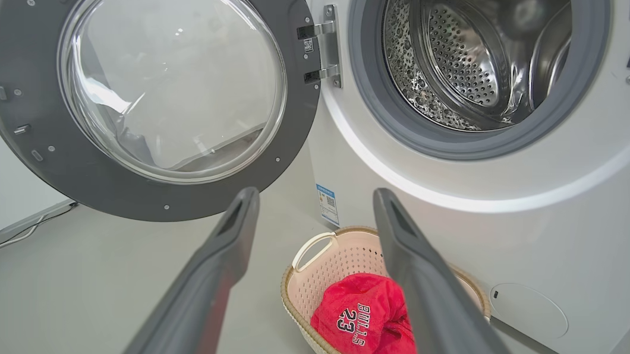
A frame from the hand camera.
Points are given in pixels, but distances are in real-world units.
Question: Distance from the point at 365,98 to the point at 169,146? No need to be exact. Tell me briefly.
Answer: approx 32 centimeters

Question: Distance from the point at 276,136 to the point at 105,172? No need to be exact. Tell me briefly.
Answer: approx 25 centimeters

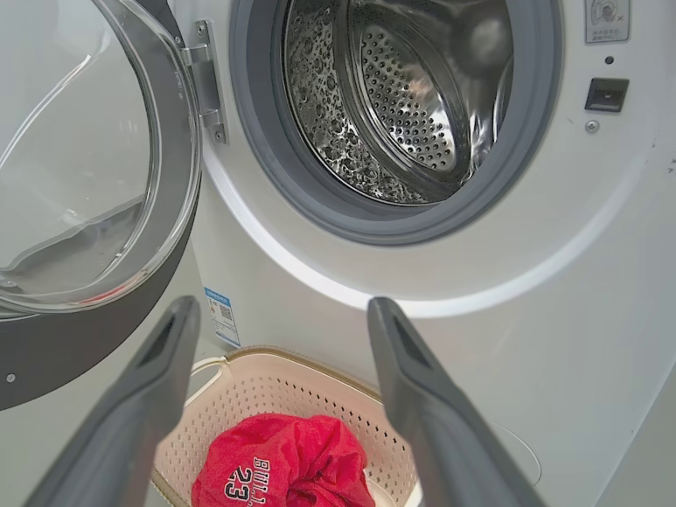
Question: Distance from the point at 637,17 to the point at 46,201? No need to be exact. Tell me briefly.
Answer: approx 41 centimeters

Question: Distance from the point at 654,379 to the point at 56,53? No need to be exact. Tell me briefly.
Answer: approx 51 centimeters

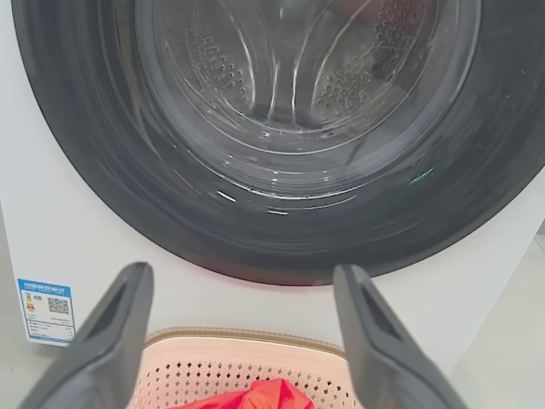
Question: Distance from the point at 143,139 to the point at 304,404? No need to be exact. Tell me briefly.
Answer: approx 30 centimeters

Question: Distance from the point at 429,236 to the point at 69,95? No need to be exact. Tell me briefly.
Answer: approx 35 centimeters

